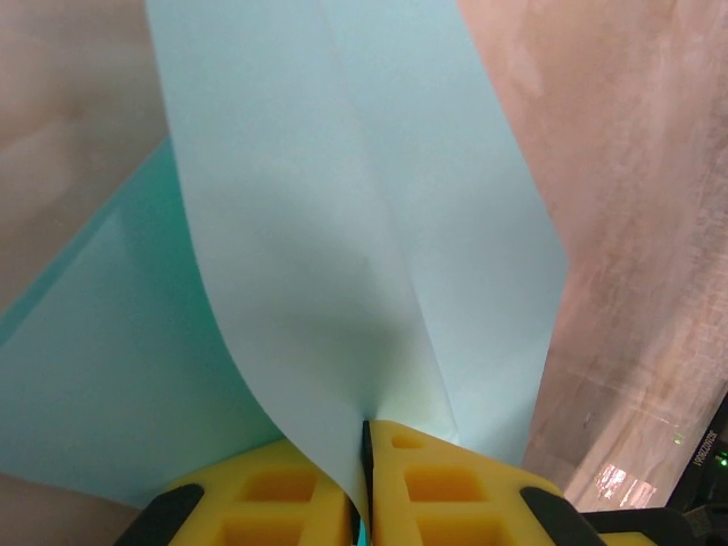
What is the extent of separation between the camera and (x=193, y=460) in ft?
0.222

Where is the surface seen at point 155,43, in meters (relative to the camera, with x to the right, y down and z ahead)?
(-0.024, -0.028, 0.053)

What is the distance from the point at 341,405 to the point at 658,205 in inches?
6.75

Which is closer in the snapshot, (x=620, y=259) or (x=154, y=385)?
(x=154, y=385)

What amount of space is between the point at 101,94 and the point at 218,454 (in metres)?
0.053

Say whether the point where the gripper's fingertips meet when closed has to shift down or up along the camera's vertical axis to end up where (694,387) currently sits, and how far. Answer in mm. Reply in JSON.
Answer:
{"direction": "down", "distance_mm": 45}

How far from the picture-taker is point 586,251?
0.148m

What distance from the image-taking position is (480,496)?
2.44 inches

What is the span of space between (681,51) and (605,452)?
0.176m

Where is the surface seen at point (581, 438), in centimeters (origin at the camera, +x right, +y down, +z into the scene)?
(9.6, 6.9, 18.8)

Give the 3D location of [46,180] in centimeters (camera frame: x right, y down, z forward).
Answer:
(-3.6, -1.1, 5.1)

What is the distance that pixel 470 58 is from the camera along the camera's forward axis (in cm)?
9.0

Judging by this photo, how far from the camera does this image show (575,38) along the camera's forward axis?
4.48 inches

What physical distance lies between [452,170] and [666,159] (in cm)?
13.5

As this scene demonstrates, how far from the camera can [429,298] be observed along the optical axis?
9.7 cm

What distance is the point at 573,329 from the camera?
156mm

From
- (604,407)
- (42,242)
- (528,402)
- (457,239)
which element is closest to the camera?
(42,242)

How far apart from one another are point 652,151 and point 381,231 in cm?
14.2

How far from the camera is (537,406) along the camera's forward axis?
15.2cm

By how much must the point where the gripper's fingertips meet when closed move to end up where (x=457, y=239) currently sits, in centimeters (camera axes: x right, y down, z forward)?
(2.2, -4.3, 0.5)

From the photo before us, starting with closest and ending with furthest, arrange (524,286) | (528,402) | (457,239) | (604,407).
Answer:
1. (457,239)
2. (524,286)
3. (528,402)
4. (604,407)

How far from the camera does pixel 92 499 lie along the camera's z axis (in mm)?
62

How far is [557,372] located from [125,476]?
14.0 centimetres

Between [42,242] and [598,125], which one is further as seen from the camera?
[598,125]

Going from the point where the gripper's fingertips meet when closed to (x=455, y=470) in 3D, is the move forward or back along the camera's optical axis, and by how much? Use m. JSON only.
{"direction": "back", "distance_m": 0.024}

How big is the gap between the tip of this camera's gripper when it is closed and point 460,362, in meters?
0.033
